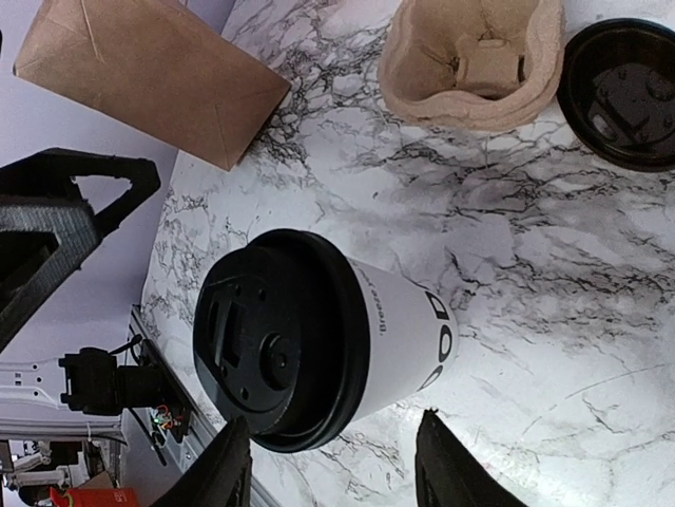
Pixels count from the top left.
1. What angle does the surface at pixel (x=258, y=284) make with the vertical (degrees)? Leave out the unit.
85
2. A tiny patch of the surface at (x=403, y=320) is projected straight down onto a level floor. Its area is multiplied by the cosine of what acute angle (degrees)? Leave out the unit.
83
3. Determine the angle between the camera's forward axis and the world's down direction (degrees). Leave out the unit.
44
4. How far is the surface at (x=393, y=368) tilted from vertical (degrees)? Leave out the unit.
9
